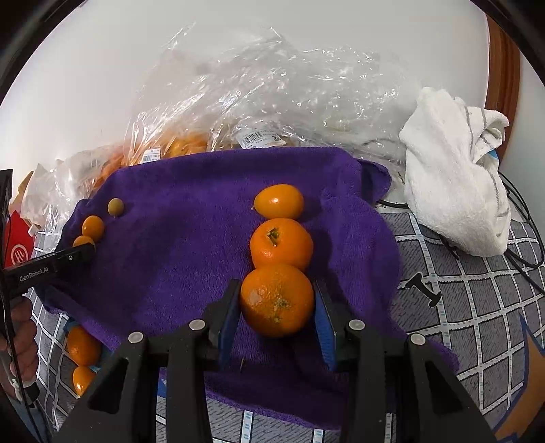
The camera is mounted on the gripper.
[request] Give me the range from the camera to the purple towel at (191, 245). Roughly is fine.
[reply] 175 mm
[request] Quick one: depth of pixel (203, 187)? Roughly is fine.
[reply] 227 mm
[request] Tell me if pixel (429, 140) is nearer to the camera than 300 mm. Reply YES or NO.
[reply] YES
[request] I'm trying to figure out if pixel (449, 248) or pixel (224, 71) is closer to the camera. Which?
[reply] pixel (449, 248)
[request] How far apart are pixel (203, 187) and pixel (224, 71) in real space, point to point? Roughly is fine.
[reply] 191 mm
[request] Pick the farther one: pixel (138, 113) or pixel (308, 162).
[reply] pixel (138, 113)
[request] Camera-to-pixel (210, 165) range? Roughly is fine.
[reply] 220 mm
